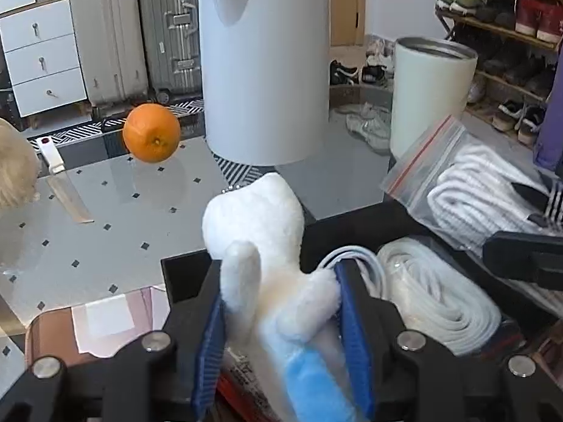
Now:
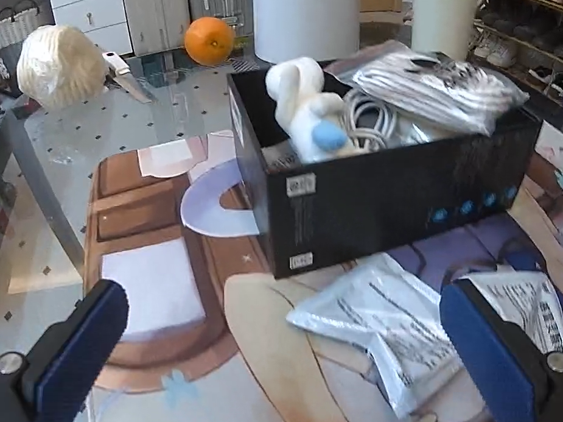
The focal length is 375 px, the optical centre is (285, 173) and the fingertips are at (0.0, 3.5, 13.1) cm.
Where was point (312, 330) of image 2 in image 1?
out of view
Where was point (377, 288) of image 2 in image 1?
out of view
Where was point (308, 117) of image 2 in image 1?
[279, 344]
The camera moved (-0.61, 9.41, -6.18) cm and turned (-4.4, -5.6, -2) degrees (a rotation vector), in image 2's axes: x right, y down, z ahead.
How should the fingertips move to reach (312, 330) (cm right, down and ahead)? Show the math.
In image 1: out of view, so can't triangulate
Depth by eye ≈ 16.7 cm
Right of the camera ≈ 1.3 cm
Down from the camera ≈ 7.5 cm
Offset = (right, down, depth) - fingertips = (1.3, 7.5, 16.7) - (0.0, 3.5, 13.1) = (1.3, 4.0, 3.6) cm
Between the fingers? no
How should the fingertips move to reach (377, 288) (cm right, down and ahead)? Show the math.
In image 1: out of view, so can't triangulate
Depth by eye ≈ 18.4 cm
Right of the camera ≈ 4.8 cm
Down from the camera ≈ 6.0 cm
Offset = (right, down, depth) - fingertips = (4.8, 6.0, 18.4) - (0.0, 3.5, 13.1) = (4.8, 2.5, 5.3) cm
Between the fingers? no
